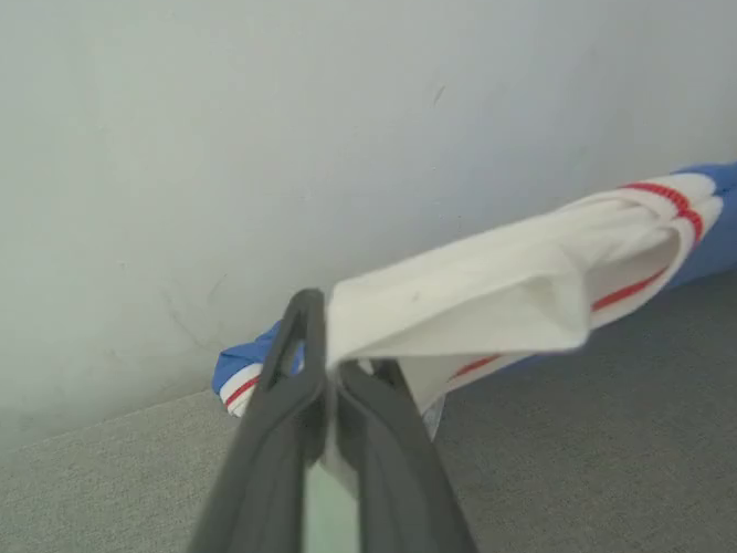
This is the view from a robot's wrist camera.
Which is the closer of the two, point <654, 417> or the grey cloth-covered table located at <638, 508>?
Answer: grey cloth-covered table located at <638, 508>
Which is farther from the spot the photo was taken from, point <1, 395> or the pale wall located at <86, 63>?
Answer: point <1, 395>
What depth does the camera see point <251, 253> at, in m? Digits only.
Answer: 0.437
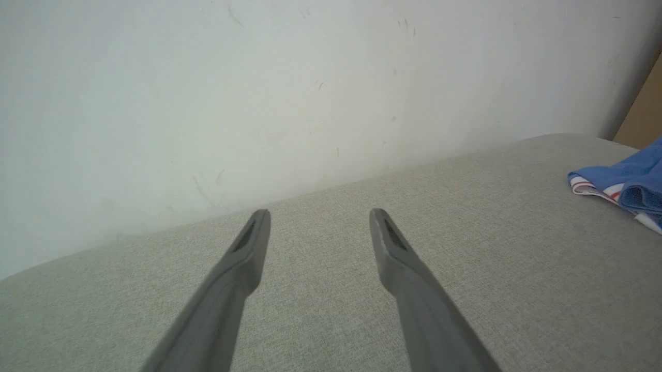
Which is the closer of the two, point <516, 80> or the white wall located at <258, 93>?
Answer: white wall located at <258, 93>
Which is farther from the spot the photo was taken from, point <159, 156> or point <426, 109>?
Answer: point <426, 109>
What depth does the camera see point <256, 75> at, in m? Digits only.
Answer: 0.390
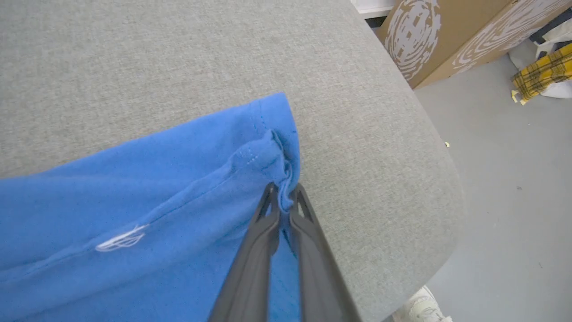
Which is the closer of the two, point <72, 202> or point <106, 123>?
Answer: point <72, 202>
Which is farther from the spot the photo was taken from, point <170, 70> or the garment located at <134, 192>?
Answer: point <170, 70>
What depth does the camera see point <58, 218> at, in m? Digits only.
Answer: 0.117
